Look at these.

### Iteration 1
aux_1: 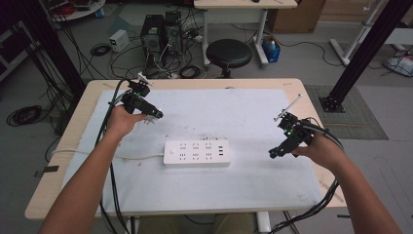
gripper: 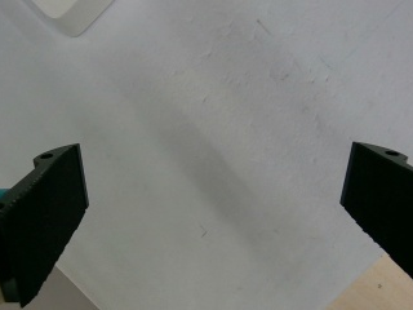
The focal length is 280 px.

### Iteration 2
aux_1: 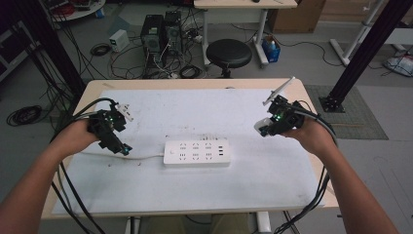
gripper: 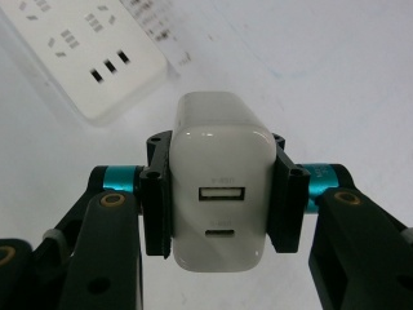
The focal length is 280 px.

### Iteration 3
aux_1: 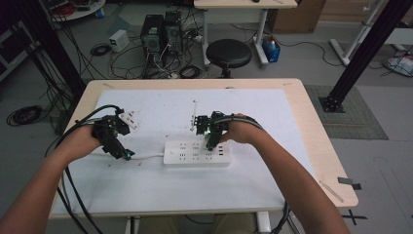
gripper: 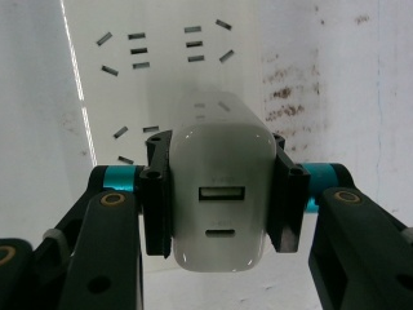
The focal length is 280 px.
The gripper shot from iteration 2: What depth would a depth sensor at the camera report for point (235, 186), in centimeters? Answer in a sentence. Point (235, 186) sits 8.8 cm from the camera.
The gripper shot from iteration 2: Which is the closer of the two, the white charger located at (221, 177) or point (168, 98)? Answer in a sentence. Between the white charger located at (221, 177) and point (168, 98), the one that comes first in depth is the white charger located at (221, 177).
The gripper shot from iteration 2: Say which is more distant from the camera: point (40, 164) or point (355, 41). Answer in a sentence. From the camera's viewpoint, the farther of point (40, 164) and point (355, 41) is point (355, 41).
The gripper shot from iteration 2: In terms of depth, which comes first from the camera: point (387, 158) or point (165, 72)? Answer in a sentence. When point (387, 158) and point (165, 72) are compared by distance to the camera, the closer is point (165, 72).
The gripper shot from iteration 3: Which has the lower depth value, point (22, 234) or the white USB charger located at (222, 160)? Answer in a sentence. Looking at point (22, 234) and the white USB charger located at (222, 160), the camera sits closer to the white USB charger located at (222, 160).
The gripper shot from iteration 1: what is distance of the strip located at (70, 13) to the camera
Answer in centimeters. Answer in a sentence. The photo places the strip located at (70, 13) at a depth of 17.6 cm.
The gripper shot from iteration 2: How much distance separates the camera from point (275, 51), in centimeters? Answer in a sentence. The distance between the lens and point (275, 51) is 28.8 cm.
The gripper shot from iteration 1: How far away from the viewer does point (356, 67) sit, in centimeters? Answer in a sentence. The distance from the camera to point (356, 67) is 21.0 cm.
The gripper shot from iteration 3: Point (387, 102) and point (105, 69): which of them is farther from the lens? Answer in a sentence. Between point (387, 102) and point (105, 69), the more distant from the lens is point (387, 102).
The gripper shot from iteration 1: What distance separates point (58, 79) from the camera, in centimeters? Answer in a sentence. Looking through the camera, point (58, 79) is about 20.1 cm away.
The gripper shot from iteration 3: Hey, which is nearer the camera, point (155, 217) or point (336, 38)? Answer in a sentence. Between point (336, 38) and point (155, 217), the nearer to the camera turns out to be point (155, 217).
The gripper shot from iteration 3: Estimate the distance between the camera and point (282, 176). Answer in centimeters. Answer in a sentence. Point (282, 176) is at a depth of 8.5 cm.
